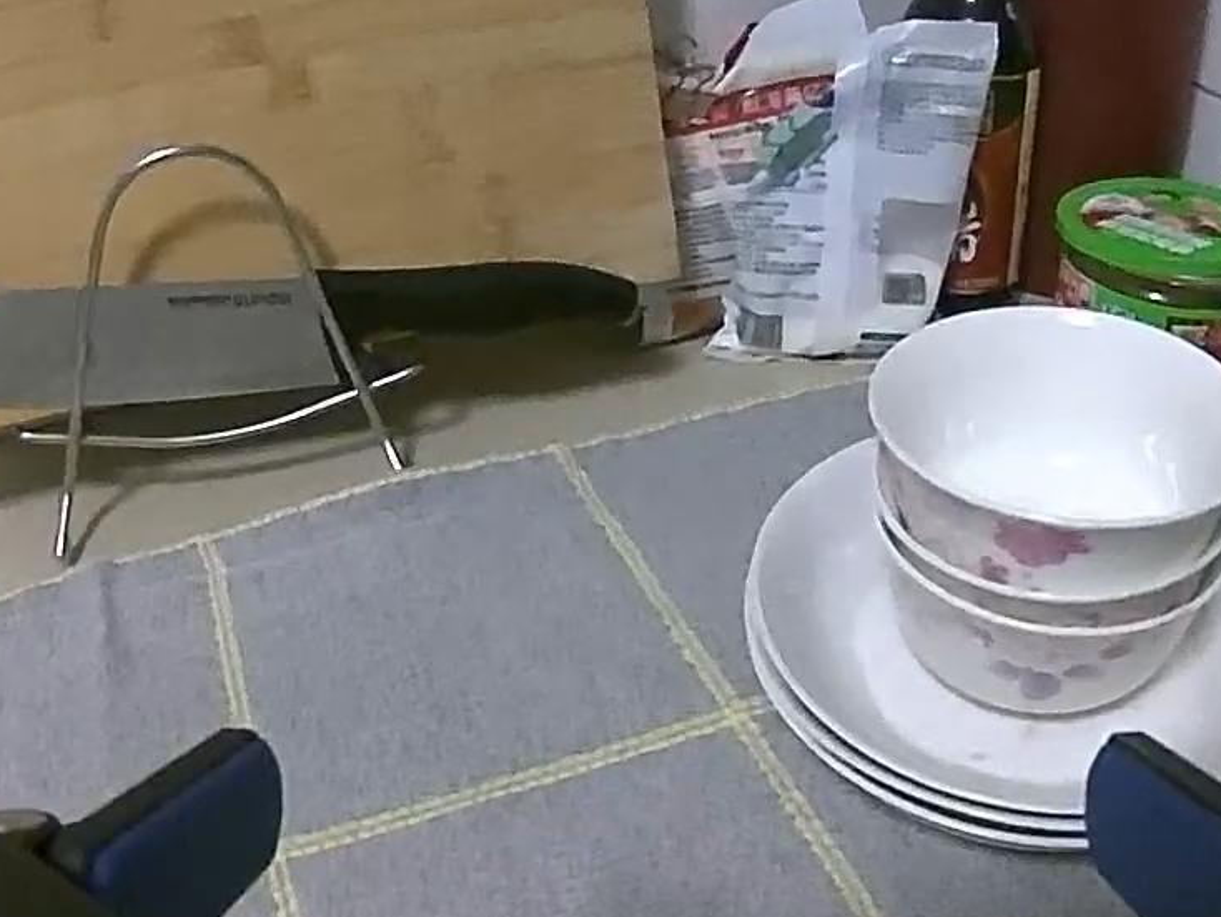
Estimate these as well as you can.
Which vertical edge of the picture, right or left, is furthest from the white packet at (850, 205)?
left
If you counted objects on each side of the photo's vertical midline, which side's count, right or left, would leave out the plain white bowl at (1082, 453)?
left
